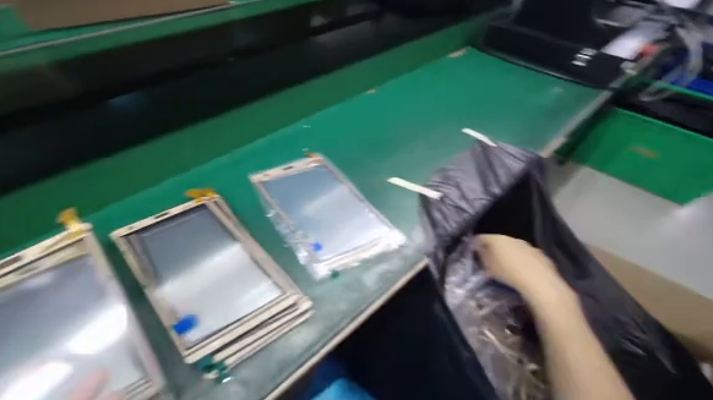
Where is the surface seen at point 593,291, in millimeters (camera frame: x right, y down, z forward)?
(409, 200, 828)

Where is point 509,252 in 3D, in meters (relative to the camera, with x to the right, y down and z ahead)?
(0.167, 0.072, 0.498)

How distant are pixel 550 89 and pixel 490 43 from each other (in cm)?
21.5

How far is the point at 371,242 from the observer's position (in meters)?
0.53

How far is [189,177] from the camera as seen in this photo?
1.798 ft

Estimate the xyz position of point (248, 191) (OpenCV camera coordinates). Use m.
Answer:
(-0.154, -0.015, 0.552)

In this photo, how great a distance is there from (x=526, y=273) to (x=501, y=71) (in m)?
0.69

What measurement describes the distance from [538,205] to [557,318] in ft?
1.08

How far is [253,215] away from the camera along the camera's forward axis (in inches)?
20.78

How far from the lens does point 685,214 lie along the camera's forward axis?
1835 millimetres

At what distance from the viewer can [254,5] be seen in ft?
3.50

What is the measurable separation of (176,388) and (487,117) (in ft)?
2.51

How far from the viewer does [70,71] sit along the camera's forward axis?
32.05 inches

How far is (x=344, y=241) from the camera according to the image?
1.719ft

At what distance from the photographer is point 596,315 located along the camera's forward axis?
0.84 meters

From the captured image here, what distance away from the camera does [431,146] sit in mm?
726

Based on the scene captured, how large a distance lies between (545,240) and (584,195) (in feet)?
3.64
